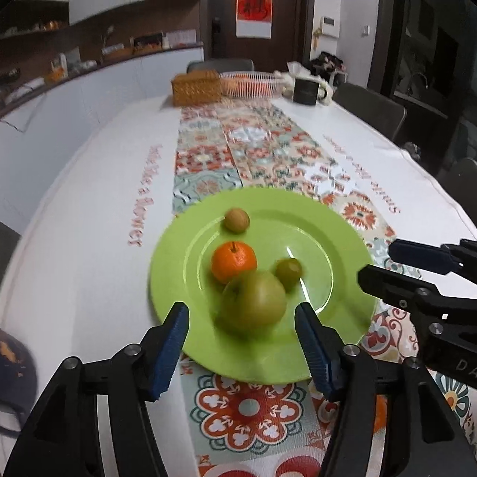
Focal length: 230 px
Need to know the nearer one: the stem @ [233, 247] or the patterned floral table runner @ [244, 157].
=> The stem.
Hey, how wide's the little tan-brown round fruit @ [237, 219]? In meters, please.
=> Around 0.029 m.
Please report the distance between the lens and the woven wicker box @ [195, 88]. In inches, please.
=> Around 22.4 in.
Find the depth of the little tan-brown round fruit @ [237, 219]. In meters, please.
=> Around 0.234 m.
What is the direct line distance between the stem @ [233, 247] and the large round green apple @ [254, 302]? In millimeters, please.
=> Around 58 mm.
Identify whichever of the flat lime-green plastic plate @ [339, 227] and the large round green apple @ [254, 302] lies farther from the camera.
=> The flat lime-green plastic plate.
